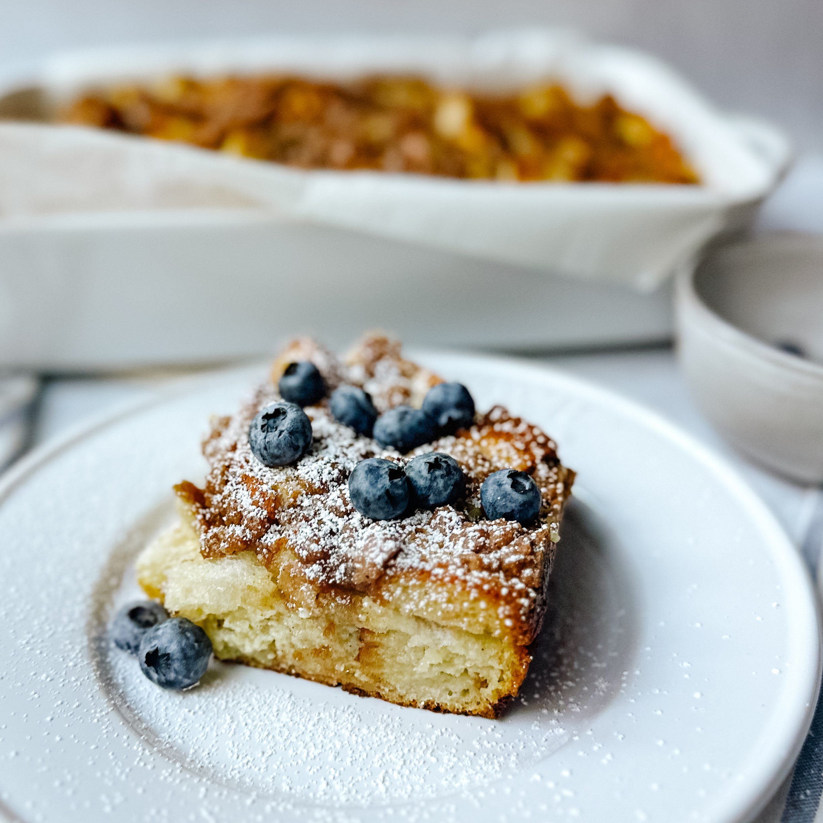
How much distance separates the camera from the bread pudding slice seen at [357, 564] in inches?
9.8 inches
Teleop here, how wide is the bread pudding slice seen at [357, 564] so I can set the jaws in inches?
3.1 inches
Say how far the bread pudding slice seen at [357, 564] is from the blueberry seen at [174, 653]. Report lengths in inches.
1.7 inches
